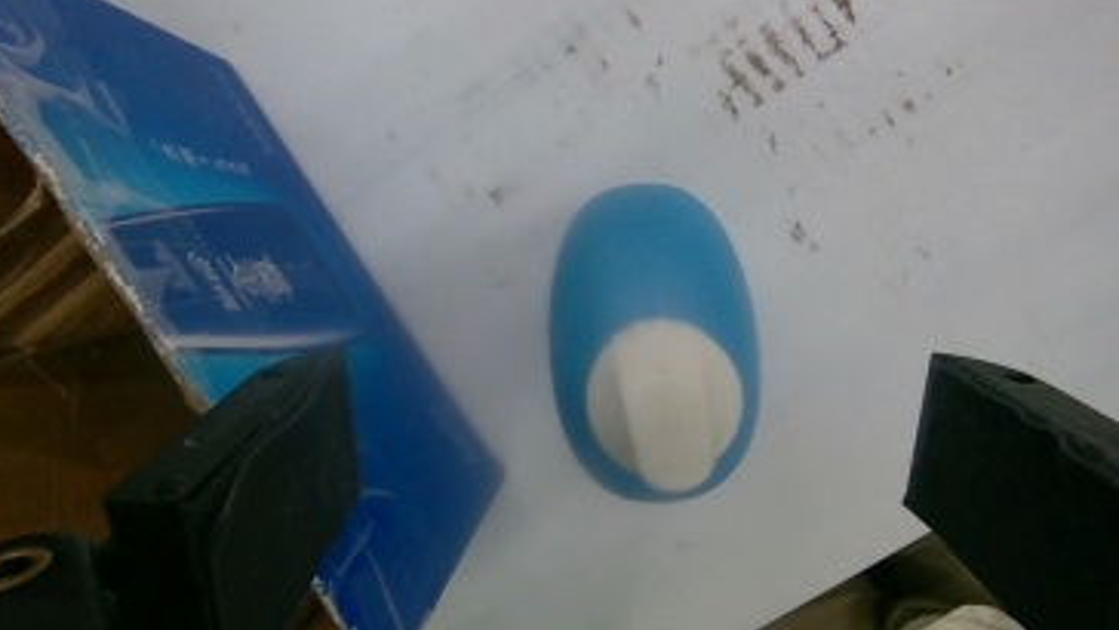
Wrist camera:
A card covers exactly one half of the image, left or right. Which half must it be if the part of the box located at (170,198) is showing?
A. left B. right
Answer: B. right
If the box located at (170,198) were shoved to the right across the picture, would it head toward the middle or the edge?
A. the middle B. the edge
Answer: A. the middle
